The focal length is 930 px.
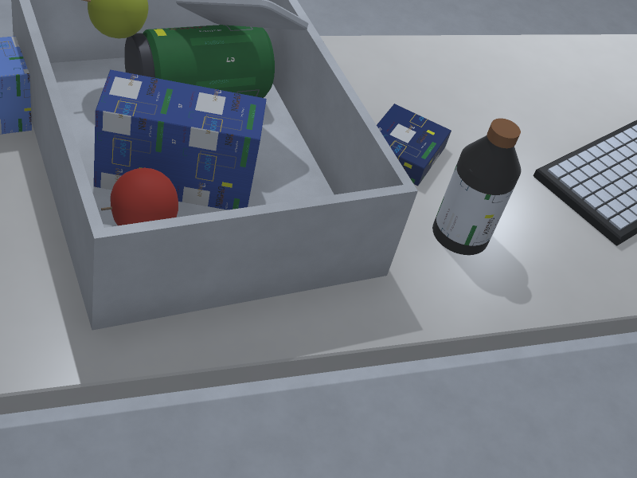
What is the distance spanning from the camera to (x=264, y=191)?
994mm

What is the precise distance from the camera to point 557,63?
50.83 inches

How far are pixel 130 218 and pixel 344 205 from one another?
204 mm

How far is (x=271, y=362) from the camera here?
0.846 meters

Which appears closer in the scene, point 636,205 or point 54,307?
point 54,307

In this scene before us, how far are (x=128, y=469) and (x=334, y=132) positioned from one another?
2.307ft

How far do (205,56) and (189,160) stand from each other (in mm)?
154

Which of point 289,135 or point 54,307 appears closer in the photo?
point 54,307

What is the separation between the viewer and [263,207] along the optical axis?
2.652 ft

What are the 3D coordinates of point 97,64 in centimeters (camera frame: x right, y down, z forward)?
(-26.0, -20.6, 109.1)

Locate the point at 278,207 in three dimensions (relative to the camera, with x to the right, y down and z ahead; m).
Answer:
(-0.035, -0.028, 0.812)

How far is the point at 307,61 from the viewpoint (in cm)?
102.4

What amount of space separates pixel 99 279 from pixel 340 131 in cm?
31.7

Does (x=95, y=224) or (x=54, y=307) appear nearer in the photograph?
(x=95, y=224)

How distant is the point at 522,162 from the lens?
1121 mm

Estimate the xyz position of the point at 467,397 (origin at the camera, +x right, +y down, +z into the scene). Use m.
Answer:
(0.262, 0.280, 1.632)

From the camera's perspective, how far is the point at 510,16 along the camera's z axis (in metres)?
2.578

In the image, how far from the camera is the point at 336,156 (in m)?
0.992

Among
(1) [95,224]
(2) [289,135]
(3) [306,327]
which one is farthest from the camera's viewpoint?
(2) [289,135]

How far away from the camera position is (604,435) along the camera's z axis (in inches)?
64.29

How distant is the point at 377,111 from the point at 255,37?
186mm

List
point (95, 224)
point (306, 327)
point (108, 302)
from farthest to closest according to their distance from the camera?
1. point (306, 327)
2. point (108, 302)
3. point (95, 224)

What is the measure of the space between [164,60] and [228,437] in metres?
0.708
